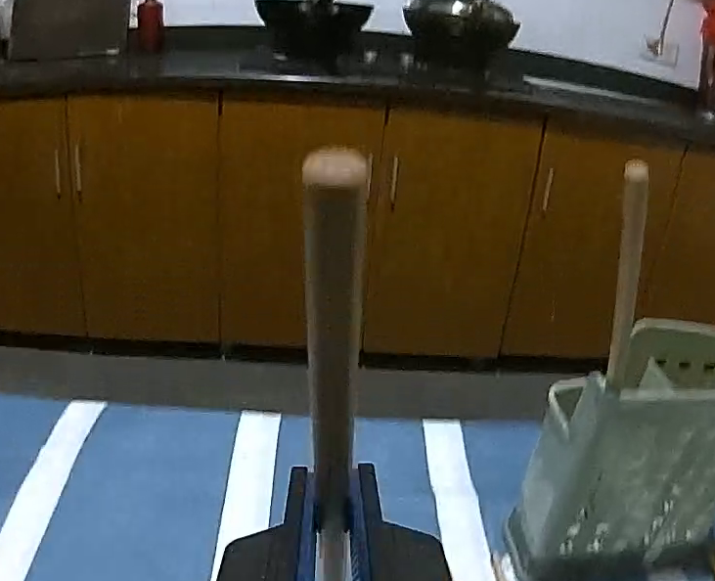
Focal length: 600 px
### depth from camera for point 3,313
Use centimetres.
about 152 cm

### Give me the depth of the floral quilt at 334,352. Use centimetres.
not in view

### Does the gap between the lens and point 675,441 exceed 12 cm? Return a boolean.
true

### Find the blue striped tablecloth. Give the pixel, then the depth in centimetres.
101,530, 31 cm

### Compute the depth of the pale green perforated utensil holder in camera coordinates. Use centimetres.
about 27 cm

